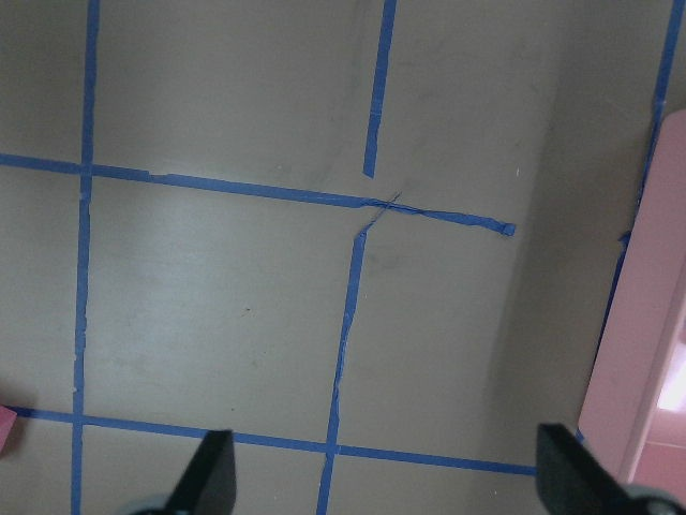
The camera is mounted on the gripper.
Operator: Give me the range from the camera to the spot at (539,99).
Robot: By my estimate, the spot at (539,99) is 418 millimetres from the camera.
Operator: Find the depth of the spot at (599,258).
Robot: The picture puts the spot at (599,258) at a depth of 440 millimetres.
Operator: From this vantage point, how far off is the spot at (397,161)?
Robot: In camera coordinates, the spot at (397,161) has a depth of 427 millimetres.
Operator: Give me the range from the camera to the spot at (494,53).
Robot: The spot at (494,53) is at a depth of 412 millimetres.
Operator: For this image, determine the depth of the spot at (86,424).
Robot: Measured from the camera, the spot at (86,424) is 471 millimetres away.
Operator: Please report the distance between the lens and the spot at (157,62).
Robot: The camera is separated from the spot at (157,62) by 415 millimetres.
